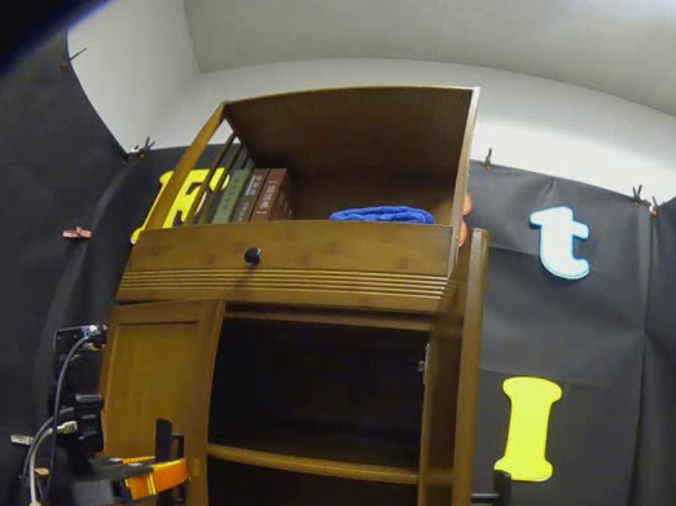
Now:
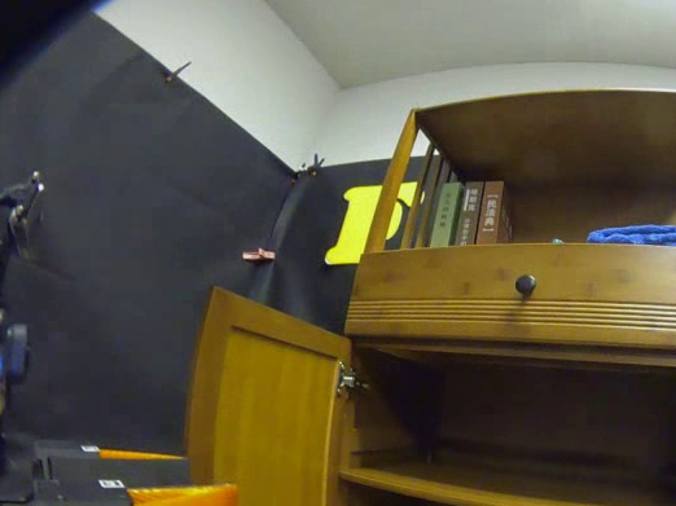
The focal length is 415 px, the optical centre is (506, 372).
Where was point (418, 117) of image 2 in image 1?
[226, 108]
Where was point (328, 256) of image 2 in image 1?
[133, 235]
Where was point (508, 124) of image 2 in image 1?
[299, 116]
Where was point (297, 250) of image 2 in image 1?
[110, 229]
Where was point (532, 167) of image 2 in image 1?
[318, 156]
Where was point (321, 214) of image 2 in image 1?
[137, 195]
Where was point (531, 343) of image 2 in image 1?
[255, 306]
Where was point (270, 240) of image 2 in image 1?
[89, 219]
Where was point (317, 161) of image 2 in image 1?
[148, 144]
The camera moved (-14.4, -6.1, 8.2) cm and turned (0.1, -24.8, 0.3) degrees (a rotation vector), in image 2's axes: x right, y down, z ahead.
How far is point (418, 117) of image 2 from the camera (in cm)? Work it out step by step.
Match in image 1: (226, 108)
Lens distortion: too large to triangulate
Depth by eye ≈ 72.3 cm
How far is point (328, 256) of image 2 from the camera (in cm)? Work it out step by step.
Match in image 1: (133, 235)
Lens distortion: too large to triangulate
Depth by eye ≈ 108.7 cm
